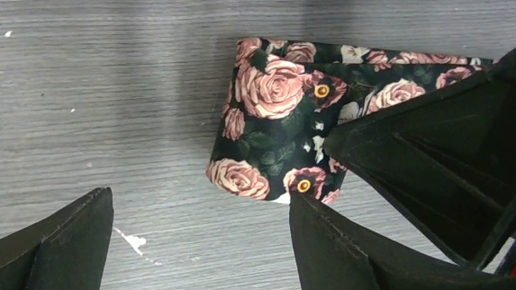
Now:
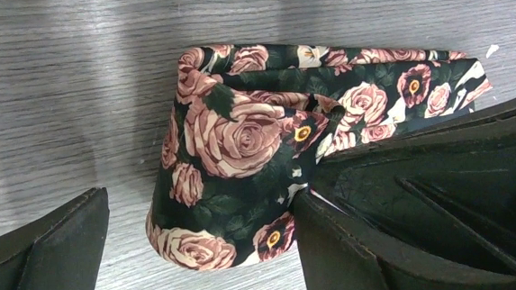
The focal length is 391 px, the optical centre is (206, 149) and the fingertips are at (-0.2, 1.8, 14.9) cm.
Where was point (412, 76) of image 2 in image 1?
[452, 77]
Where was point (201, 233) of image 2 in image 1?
[242, 163]
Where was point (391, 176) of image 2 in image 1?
[387, 133]
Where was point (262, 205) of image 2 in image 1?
[290, 147]
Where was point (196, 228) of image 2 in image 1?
[239, 158]
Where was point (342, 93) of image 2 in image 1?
[382, 86]
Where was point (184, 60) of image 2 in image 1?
[242, 41]
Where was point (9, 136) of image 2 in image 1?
[112, 90]
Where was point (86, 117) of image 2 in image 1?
[165, 83]
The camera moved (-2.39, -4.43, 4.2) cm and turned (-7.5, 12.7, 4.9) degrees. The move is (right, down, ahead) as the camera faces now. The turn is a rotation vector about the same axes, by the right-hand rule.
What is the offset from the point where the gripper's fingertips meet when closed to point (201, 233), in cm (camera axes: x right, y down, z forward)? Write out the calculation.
Same point in image 1: (242, 163)
Lens distortion: small
Without the rotation = (242, 163) rotated by (7.5, -12.7, -4.9) degrees = (154, 112)
Disparity in y = 112 - 233 = -121 px
Pixels from centre = 112 - 149 = -37 px
Depth = (focal length × move down - pixels from centre × move ahead) / disparity = (391 × (-4.43) - (-37) × 4.2) / (-121) = (-1732.13 - (-155.4)) / (-121) = -1576.73 / (-121) = 13.0 cm
Right of the camera = (x - centre x) × depth / focal length = (201 - 206) × 13.0 / 391 = -0.2 cm
Down from the camera = (y - centre y) × depth / focal length = (233 - 149) × 13.0 / 391 = 2.8 cm
From the fingertips = (right, down, depth) - fingertips = (-0.2, 2.8, 13.0) - (-0.2, 1.8, 14.9) = (0.0, 1.0, -1.9) cm
Between the fingers? yes
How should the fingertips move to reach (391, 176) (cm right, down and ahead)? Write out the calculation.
Same point in image 1: (387, 133)
Lens distortion: small
Without the rotation = (387, 133) rotated by (7.5, -12.7, -4.9) degrees = (288, 73)
Disparity in x = 288 - 391 = -103 px
Pixels from centre = 288 - 206 = 82 px
Depth = (focal length × move right - pixels from centre × move ahead) / disparity = (391 × (-2.39) - 82 × 4.2) / (-103) = (-934.49 - 344.4) / (-103) = -1278.89 / (-103) = 12.4 cm
Right of the camera = (x - centre x) × depth / focal length = (391 - 206) × 12.4 / 391 = 5.9 cm
Down from the camera = (y - centre y) × depth / focal length = (176 - 149) × 12.4 / 391 = 0.9 cm
From the fingertips = (right, down, depth) - fingertips = (5.9, 0.9, 12.4) - (-0.2, 1.8, 14.9) = (6.1, -0.9, -2.5) cm
Between the fingers? no
